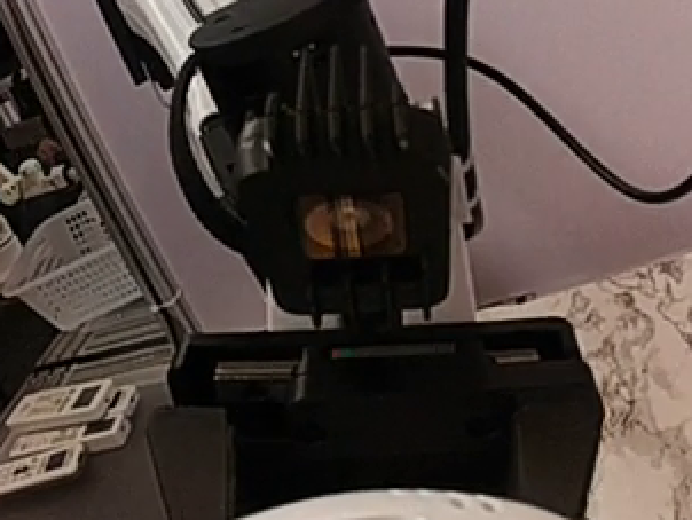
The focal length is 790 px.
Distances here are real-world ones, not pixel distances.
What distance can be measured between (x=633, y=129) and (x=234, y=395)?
61.8cm

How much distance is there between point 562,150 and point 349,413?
0.601m

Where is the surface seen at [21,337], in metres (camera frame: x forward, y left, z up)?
(1.683, 0.730, -0.188)

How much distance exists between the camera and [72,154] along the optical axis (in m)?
0.787

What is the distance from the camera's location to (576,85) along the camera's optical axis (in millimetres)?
693

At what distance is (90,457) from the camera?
0.787 metres

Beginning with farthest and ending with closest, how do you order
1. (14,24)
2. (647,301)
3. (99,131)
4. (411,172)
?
1. (99,131)
2. (14,24)
3. (647,301)
4. (411,172)

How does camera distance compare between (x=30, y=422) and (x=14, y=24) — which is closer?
(x=14, y=24)

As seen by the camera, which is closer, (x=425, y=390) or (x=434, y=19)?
(x=425, y=390)

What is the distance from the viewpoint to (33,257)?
45.26 inches

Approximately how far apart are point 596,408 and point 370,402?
5.0 centimetres

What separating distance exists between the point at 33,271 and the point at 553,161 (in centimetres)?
77.5

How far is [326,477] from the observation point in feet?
0.615

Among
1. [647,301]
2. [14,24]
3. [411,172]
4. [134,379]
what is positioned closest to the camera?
[411,172]

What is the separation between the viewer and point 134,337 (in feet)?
3.282

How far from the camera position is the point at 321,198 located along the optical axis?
5.17 inches

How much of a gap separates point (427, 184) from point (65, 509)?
70.8 centimetres

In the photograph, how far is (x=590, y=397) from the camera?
0.550ft

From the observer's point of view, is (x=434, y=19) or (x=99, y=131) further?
(x=99, y=131)

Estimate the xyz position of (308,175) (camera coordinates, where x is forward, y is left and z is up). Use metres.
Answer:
(0.127, 0.006, 0.014)

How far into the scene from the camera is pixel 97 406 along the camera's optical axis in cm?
80.5

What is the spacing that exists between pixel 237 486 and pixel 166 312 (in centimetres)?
73.3

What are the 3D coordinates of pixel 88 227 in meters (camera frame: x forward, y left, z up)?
(1.166, 0.394, 0.044)
